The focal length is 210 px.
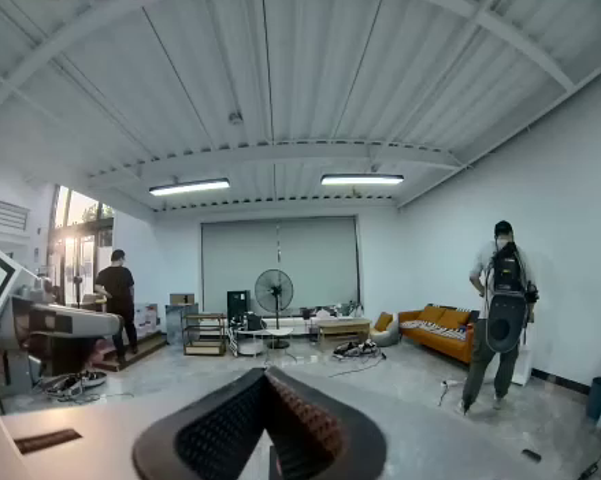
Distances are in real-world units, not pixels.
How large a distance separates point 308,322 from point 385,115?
3.718 meters

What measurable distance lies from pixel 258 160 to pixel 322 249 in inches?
103.41

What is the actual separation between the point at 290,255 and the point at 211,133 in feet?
9.763

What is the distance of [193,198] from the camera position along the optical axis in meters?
3.773

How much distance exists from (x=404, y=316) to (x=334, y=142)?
3141 mm

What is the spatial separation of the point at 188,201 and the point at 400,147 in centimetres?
386.3

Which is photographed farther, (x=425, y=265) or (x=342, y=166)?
(x=425, y=265)

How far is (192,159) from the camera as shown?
7.831 feet

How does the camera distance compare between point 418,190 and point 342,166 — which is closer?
point 342,166

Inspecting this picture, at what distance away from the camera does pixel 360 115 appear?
2.112 meters

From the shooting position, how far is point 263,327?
3093 mm

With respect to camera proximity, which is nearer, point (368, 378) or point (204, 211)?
point (368, 378)

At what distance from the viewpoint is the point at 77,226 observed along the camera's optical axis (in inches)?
157.25

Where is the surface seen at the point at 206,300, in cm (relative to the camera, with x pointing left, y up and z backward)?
(208.5, -132.8, -411.7)

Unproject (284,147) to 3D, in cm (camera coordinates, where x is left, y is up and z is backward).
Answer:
(17.9, 116.8, -250.9)

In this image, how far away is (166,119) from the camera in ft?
5.618

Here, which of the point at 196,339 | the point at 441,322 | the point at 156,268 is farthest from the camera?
the point at 156,268

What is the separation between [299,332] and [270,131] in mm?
3645

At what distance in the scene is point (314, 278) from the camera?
4476 millimetres

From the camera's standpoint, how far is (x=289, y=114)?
2.025 m

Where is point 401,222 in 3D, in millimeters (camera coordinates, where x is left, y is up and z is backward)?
(-2258, 422, -4527)

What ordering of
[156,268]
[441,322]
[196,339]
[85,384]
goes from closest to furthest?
[85,384]
[441,322]
[196,339]
[156,268]

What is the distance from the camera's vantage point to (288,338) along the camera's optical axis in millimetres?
3973
